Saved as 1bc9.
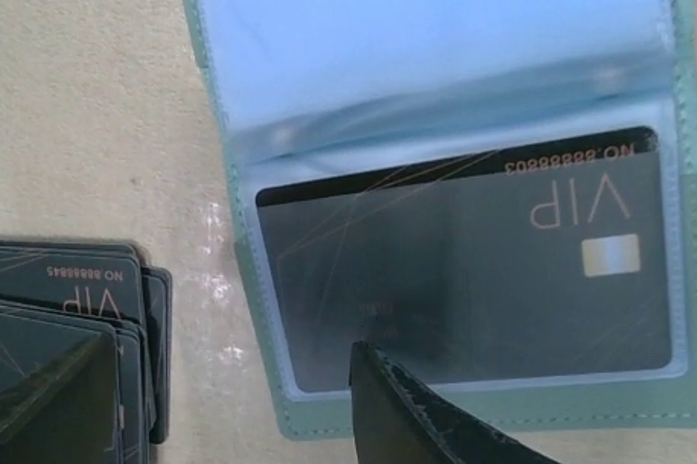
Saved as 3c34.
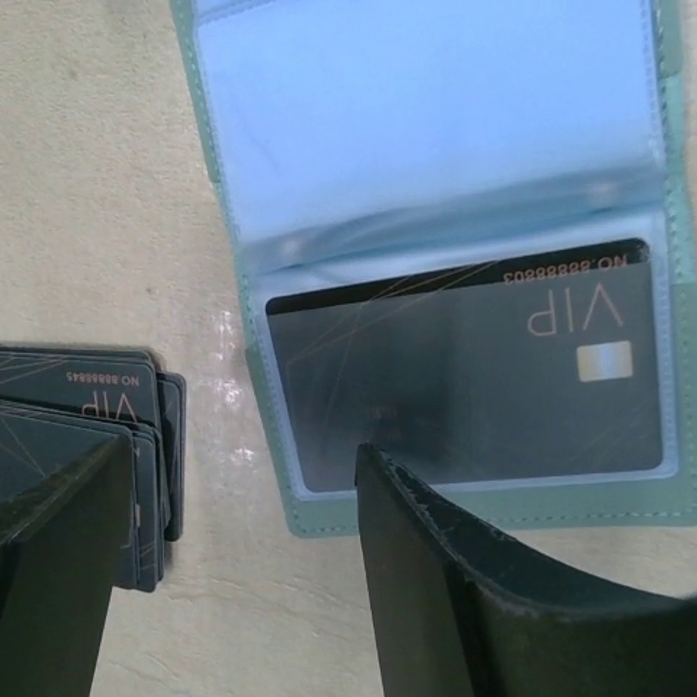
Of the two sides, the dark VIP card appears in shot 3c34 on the right.
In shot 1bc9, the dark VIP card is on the right.
